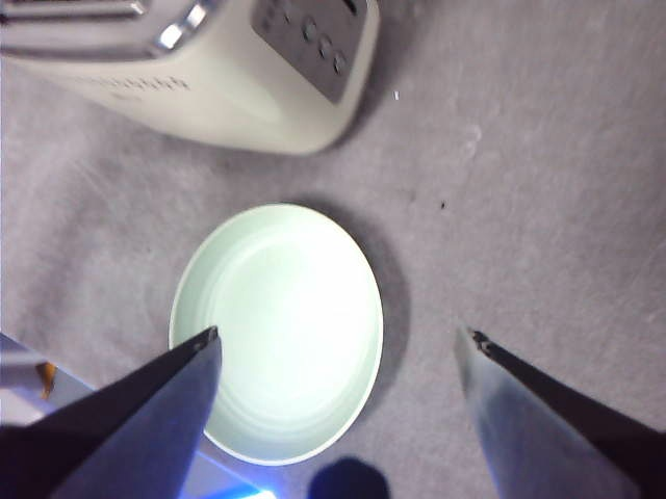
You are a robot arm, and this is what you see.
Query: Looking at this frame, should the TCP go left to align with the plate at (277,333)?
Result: yes
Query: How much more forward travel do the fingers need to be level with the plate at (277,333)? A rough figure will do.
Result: 22 centimeters
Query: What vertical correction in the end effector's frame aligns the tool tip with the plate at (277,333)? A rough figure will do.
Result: 13 centimeters down
